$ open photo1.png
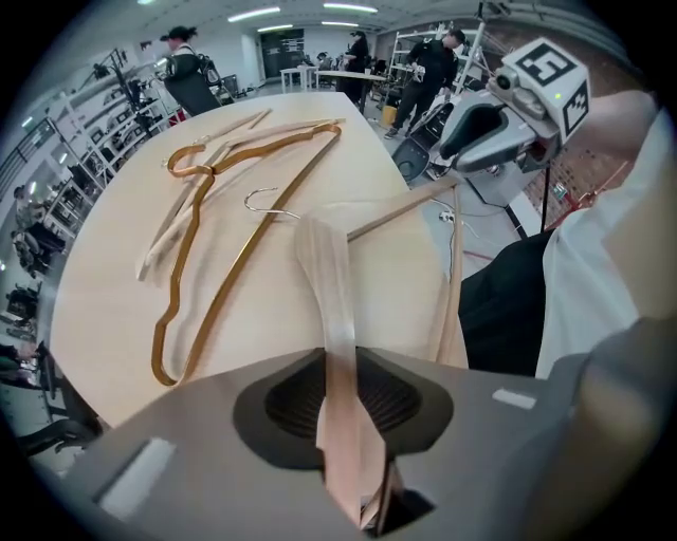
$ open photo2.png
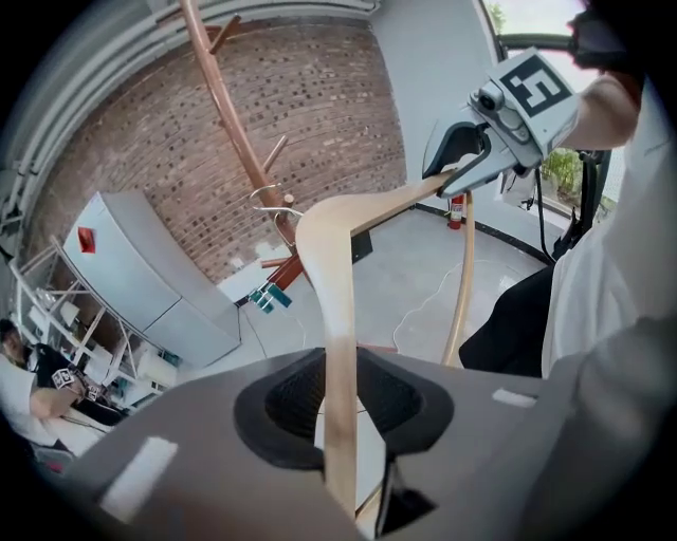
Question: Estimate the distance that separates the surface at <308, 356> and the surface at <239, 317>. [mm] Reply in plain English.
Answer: It's about 1771 mm.

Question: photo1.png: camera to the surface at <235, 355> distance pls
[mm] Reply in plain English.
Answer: Somewhere near 103 mm.

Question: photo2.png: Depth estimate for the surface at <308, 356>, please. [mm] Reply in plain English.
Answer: 92 mm or so.

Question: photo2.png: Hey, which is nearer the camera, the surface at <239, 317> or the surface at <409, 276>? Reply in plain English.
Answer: The surface at <409, 276> is in front.

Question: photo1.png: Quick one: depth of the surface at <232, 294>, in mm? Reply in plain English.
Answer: The camera is 119 mm from the surface at <232, 294>.

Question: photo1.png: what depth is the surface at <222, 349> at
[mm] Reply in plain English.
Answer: Close to 102 mm.

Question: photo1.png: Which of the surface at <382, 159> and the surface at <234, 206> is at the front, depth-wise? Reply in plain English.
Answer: Pretty sure it's the surface at <234, 206>.

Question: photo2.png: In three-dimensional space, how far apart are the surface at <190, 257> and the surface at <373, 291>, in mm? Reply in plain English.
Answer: I'd say 1666 mm.

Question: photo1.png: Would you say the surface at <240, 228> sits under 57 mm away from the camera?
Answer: no

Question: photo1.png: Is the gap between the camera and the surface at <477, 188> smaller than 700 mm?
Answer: no

